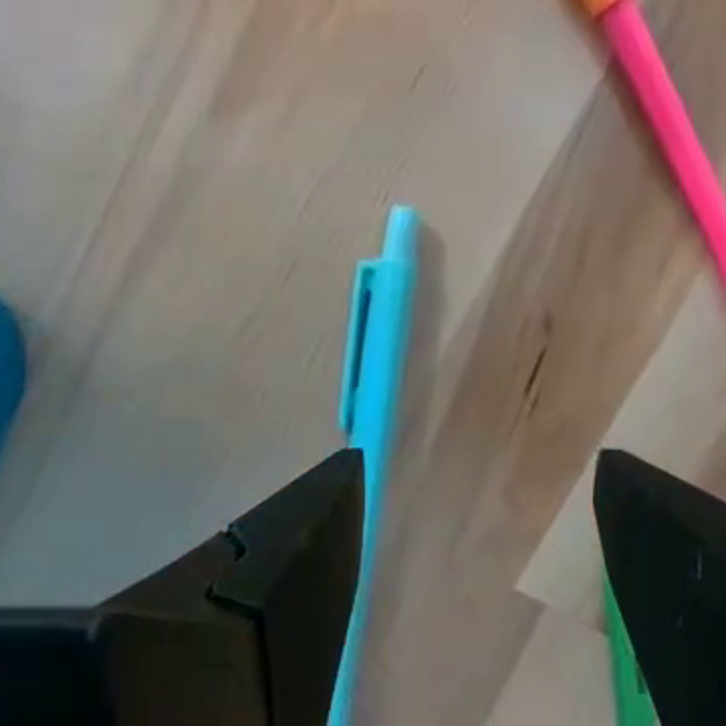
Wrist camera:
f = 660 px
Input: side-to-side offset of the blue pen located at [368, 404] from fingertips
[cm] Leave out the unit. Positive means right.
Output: -2.4
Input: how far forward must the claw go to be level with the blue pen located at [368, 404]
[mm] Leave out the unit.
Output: 37
